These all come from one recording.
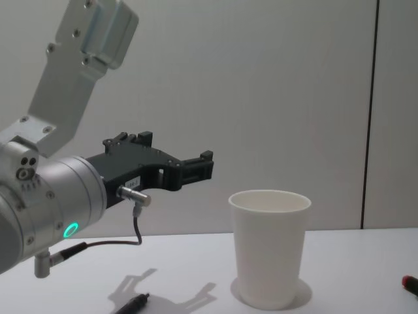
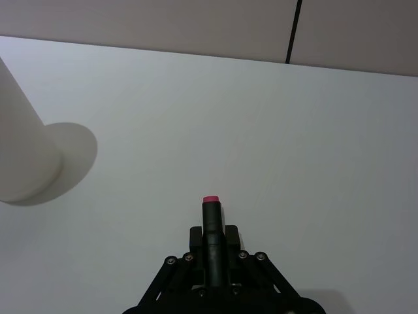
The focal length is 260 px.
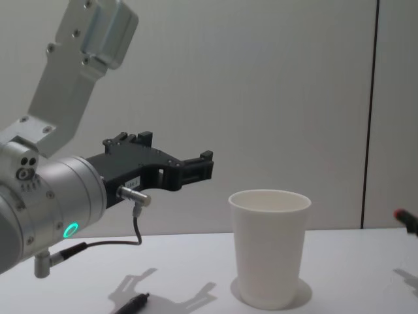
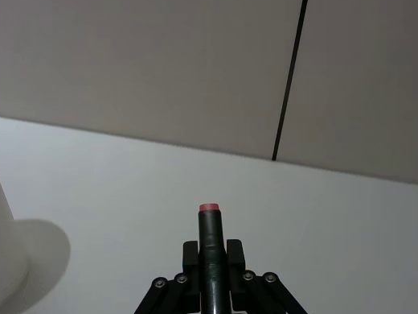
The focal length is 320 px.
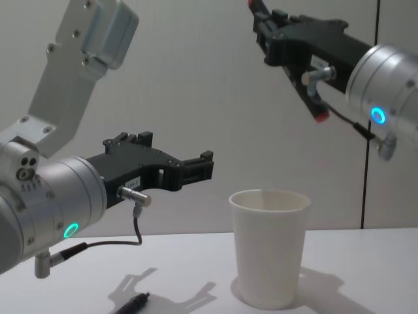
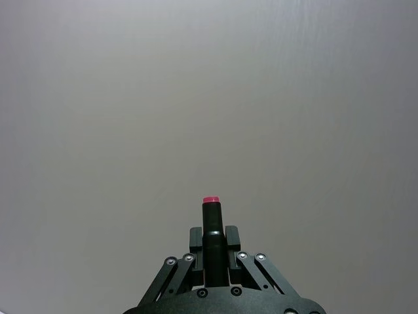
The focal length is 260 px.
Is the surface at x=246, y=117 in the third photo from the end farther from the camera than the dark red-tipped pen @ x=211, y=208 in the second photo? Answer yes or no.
yes
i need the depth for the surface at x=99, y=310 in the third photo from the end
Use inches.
9 inches
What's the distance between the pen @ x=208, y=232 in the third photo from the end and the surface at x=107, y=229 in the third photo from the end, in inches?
6 inches
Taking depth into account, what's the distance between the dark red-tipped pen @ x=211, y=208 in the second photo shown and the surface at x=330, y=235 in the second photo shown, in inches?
4 inches
